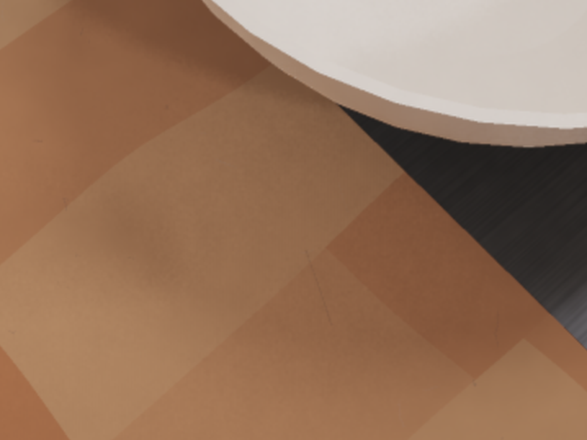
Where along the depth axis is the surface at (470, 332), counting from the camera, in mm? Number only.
218
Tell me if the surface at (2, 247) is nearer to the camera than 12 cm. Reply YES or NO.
NO.
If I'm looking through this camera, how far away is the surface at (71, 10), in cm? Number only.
25.4
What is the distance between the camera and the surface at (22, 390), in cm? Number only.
21.2
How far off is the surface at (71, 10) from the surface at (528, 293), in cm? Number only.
14.2
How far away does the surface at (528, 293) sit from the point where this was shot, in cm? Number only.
22.2
